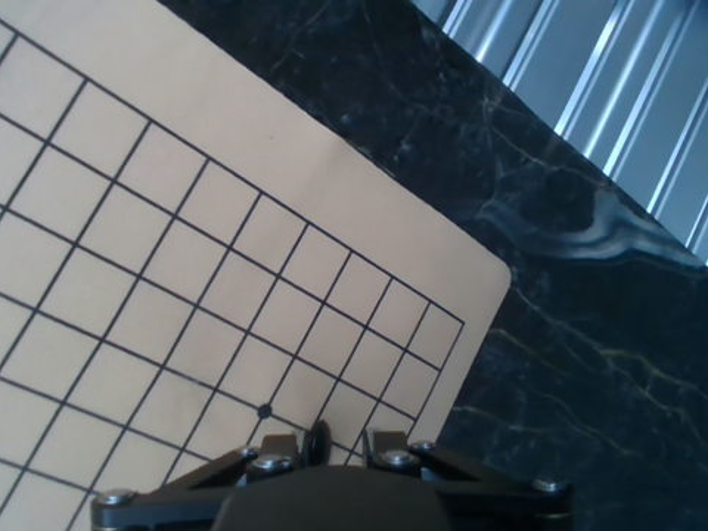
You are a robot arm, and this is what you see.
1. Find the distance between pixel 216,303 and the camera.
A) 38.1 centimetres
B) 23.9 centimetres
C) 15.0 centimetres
B) 23.9 centimetres
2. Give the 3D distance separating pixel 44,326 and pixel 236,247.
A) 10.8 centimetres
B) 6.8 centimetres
B) 6.8 centimetres
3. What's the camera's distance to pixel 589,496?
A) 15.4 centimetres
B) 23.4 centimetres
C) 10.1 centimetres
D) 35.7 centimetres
D) 35.7 centimetres
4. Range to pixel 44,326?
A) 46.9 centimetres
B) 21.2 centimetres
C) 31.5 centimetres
B) 21.2 centimetres
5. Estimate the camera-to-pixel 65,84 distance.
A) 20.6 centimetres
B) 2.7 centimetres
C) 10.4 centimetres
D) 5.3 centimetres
A) 20.6 centimetres
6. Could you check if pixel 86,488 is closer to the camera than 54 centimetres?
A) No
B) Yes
B) Yes
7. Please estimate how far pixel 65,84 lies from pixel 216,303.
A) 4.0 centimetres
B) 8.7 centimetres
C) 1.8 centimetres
B) 8.7 centimetres
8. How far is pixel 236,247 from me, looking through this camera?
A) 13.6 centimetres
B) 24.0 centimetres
B) 24.0 centimetres
